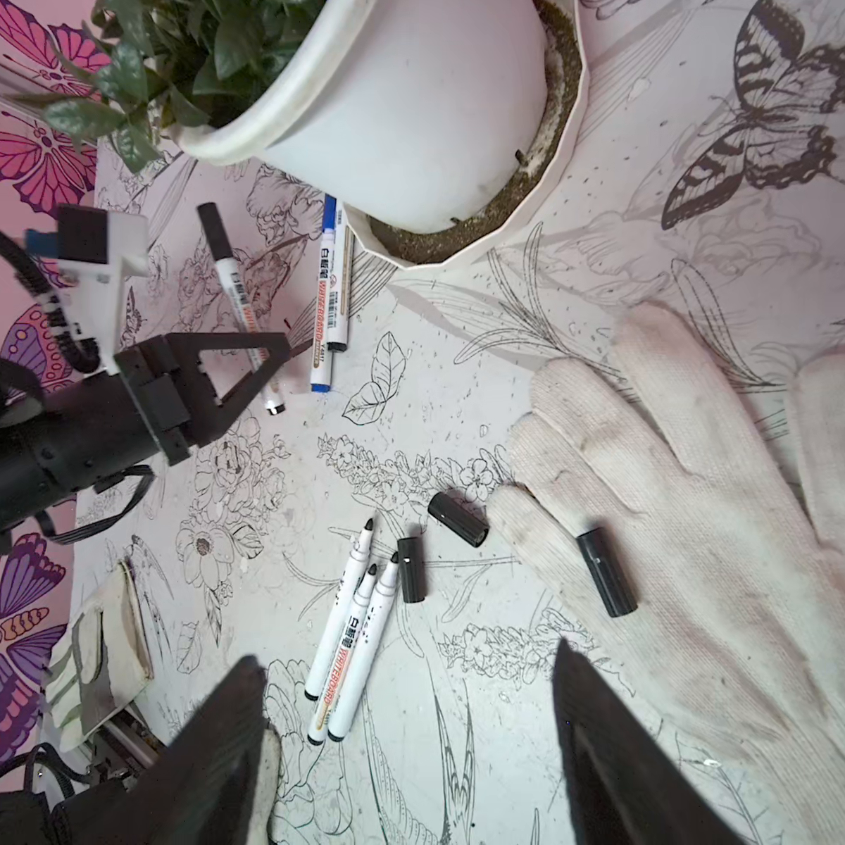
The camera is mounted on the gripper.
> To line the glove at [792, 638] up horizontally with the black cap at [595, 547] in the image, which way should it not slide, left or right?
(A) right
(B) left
A
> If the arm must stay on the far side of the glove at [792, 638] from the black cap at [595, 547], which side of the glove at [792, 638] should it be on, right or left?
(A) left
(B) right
B
